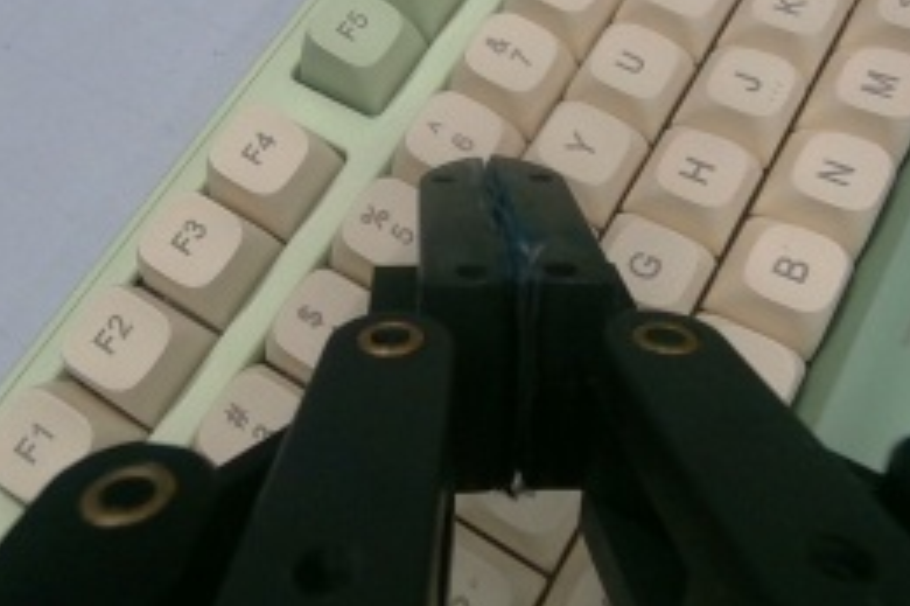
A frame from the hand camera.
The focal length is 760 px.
Q1. Which of the spacebar or the green key @ (365, 43) would a right-to-left scan of the image pass over first?
A1. the spacebar

Q2. Which of the spacebar or the green key @ (365, 43) sits with a smaller gap to the image's upper border?
A2. the green key

Q3. Which side of the spacebar would you tap to send it away from the middle of the picture, left or right?
A3. left

Q4. Would tapping the keyboard @ (817, 54) from the left move it closer to the middle of the image?
A4. no

